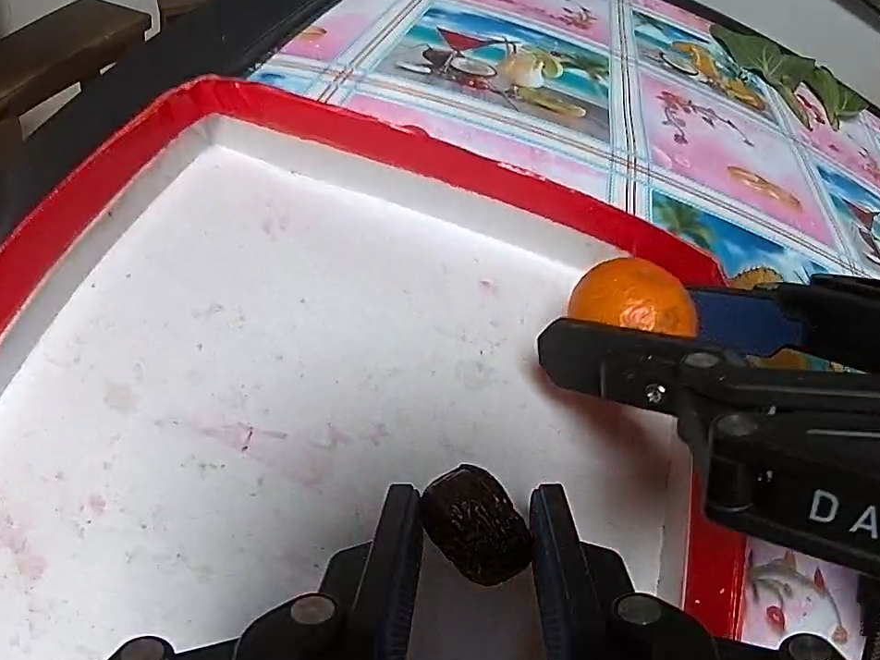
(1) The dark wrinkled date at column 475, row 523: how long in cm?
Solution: 2.7 centimetres.
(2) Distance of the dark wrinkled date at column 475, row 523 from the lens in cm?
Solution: 11.1 centimetres.
